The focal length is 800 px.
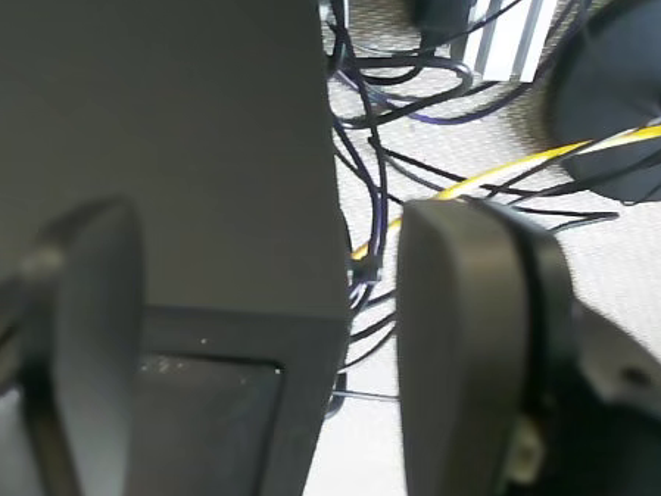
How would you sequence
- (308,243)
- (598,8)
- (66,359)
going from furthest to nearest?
(598,8) > (308,243) > (66,359)

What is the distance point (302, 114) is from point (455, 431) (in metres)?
0.182

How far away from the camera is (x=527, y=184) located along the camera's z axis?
2.384ft

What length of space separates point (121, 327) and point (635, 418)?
6.7 cm

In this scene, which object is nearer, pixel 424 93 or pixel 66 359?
pixel 66 359

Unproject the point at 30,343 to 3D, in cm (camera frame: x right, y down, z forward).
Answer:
(-3.3, 1.1, 8.7)

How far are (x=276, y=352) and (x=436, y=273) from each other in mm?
111

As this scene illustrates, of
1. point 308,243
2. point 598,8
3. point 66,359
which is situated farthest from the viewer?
point 598,8

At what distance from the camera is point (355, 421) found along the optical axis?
1.027m

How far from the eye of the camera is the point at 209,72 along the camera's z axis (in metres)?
0.269

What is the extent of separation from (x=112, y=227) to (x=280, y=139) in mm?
142

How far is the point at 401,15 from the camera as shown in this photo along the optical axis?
61.8cm

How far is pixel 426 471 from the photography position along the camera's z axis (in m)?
0.098

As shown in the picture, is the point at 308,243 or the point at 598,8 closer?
the point at 308,243

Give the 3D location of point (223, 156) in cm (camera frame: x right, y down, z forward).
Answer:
(-3.2, -2.7, 23.6)

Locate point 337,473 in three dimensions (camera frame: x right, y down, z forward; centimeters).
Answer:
(0.9, 31.8, 111.2)

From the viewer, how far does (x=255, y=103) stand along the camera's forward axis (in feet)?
0.851

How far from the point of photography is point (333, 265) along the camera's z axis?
8.22 inches

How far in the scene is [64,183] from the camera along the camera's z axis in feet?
0.713

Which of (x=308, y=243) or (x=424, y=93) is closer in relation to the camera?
(x=308, y=243)

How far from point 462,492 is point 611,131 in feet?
2.155

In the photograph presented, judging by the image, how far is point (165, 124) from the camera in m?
0.244

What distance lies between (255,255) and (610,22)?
523 mm
